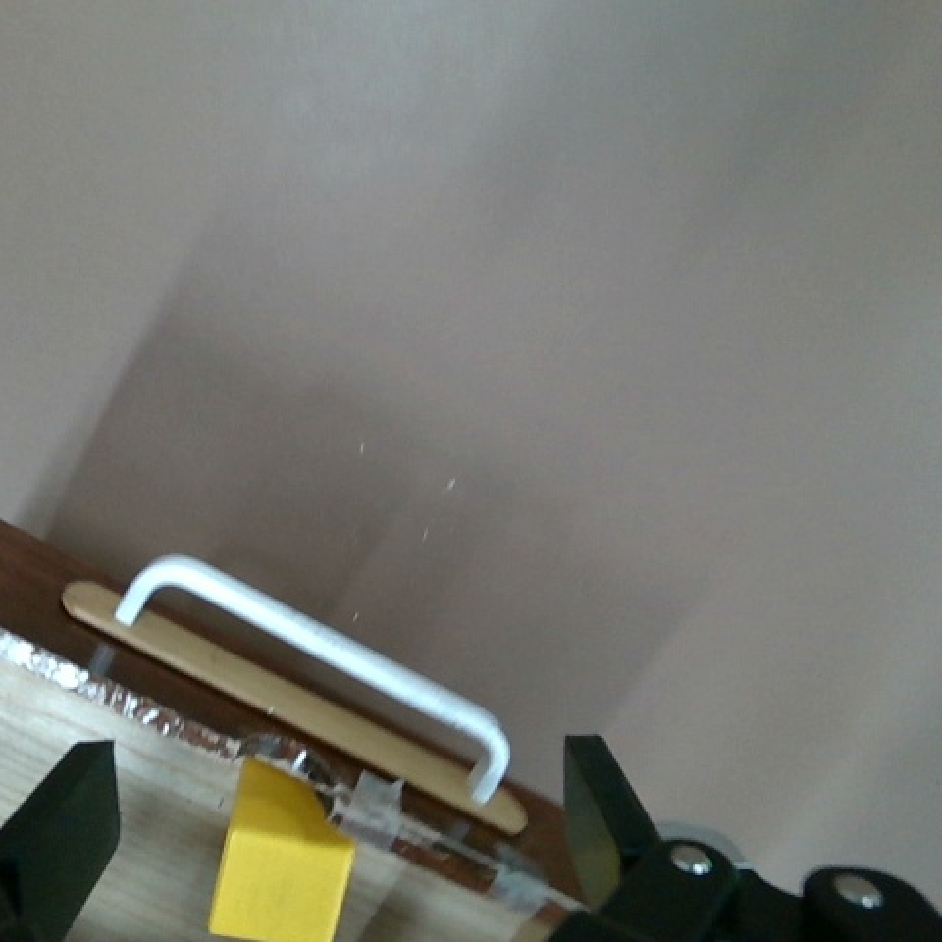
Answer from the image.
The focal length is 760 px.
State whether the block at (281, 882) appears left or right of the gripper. left
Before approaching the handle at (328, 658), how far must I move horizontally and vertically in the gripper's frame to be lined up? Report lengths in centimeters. left 1.2 cm, down 2.6 cm
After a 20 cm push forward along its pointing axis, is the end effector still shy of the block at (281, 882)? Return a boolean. false
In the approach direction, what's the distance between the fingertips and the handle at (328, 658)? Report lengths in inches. 5.0 in
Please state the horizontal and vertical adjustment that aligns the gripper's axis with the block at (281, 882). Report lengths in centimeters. left 3.0 cm, down 11.0 cm
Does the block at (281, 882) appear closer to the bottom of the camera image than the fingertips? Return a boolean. true
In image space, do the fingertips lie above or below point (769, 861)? above
